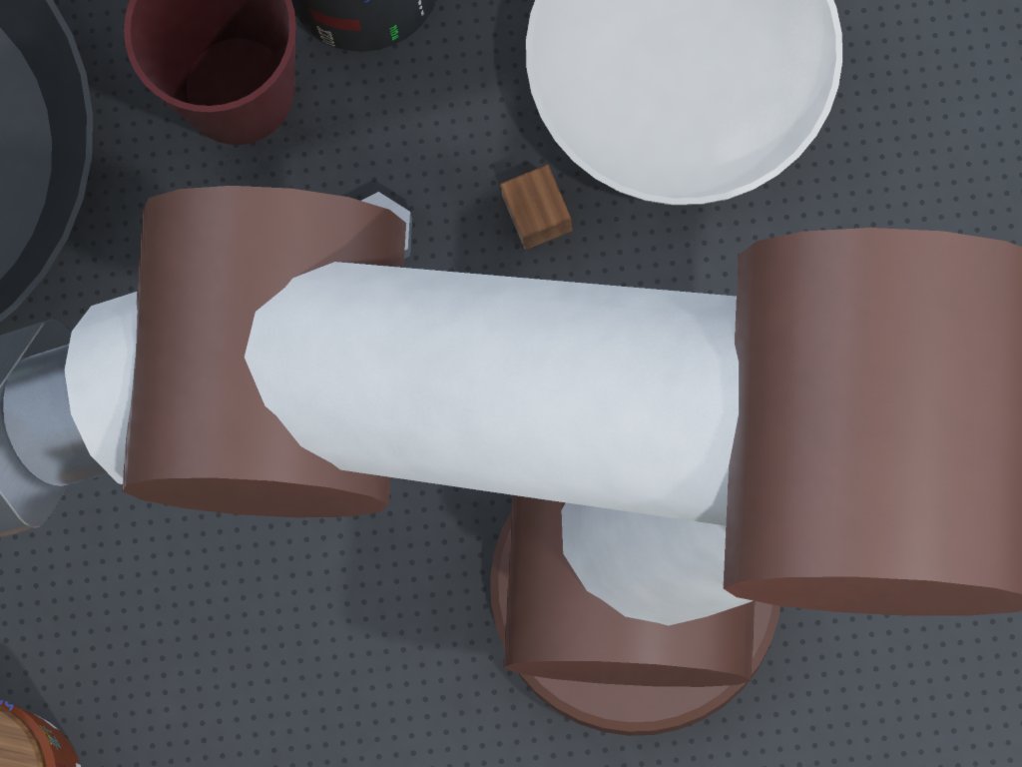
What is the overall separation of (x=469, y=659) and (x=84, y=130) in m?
0.316

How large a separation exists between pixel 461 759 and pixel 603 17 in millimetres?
371

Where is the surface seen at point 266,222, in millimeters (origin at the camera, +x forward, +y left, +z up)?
(1352, 94, 62)

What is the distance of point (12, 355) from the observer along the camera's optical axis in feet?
4.802

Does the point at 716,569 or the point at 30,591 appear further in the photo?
the point at 30,591

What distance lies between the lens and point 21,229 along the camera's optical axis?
1734mm

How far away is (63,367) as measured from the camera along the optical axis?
4.673 feet

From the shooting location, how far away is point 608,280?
1721 millimetres

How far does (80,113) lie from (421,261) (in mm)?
181

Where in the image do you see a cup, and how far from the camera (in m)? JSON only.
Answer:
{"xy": [217, 62], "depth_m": 1.744}

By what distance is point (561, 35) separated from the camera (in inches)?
67.86

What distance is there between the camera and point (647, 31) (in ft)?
5.702

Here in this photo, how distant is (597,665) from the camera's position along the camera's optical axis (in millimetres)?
1466

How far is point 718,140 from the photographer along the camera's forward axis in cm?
172.6

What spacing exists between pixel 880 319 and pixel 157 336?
0.344 meters

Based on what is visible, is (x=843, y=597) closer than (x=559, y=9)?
Yes

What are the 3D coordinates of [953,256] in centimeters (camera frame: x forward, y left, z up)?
(113.9, -14.3, 4.1)
